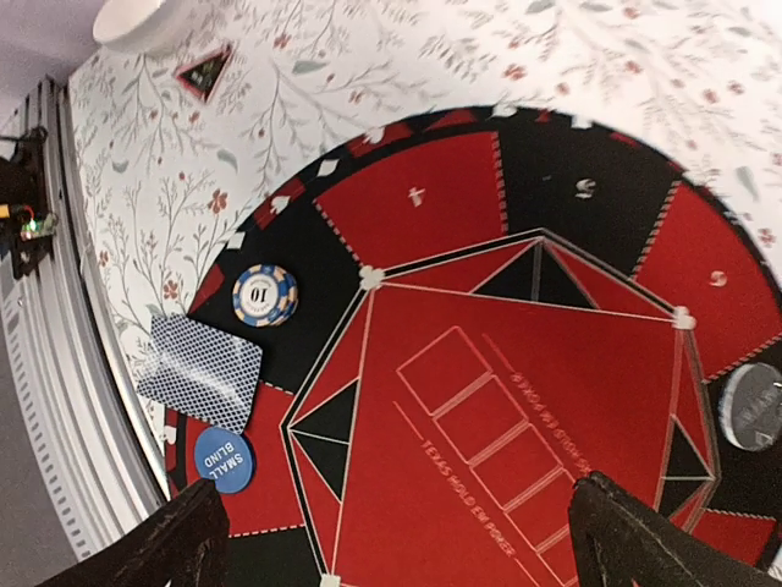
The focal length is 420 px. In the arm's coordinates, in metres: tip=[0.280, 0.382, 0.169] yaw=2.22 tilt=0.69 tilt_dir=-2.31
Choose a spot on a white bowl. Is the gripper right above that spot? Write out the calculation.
White bowl: at (150, 27)
Going straight down, the gripper lands at: (434, 437)
Offset right in the image ≈ -0.243 m
Offset up in the image ≈ 0.349 m
Image right, in the arm's axes = (cos(yaw), sin(yaw)) = (cos(2.22), sin(2.22)) = (-0.605, 0.797)
Image up, in the arm's axes = (-sin(yaw), cos(yaw)) = (-0.797, -0.605)
Move = offset right × image right + offset up × image up = -0.243 × (-0.605, 0.797) + 0.349 × (-0.797, -0.605) = (-0.131, -0.405) m
New position = tip + move = (0.280, 0.382) + (-0.131, -0.405) = (0.149, -0.023) m
Length of the move = √((-0.131)² + (-0.405)²) = 0.426 m
Lined up (within 0.02 m)? 0.426 ≥ 0.02, so no
